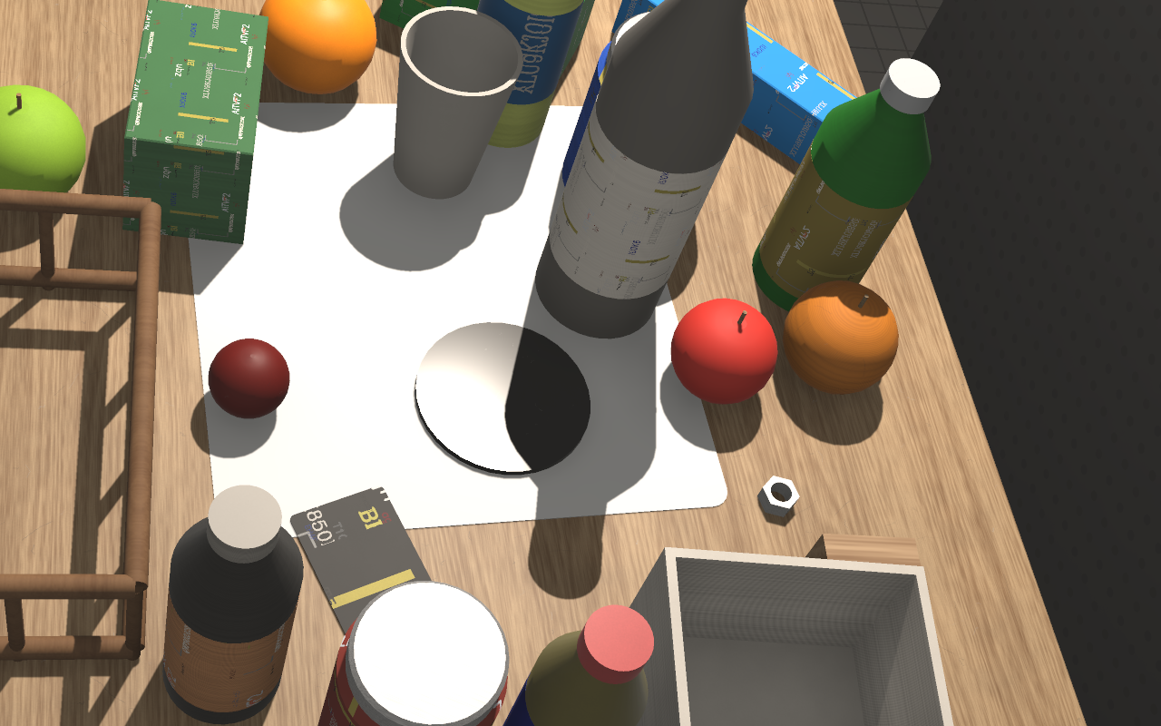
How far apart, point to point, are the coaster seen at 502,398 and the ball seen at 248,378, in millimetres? 149 mm
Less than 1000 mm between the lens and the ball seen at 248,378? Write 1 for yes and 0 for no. 1
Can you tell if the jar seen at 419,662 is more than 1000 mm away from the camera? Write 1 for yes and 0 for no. 0
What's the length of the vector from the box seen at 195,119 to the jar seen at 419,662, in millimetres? 355 mm
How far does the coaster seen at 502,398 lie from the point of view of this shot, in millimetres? 911 mm
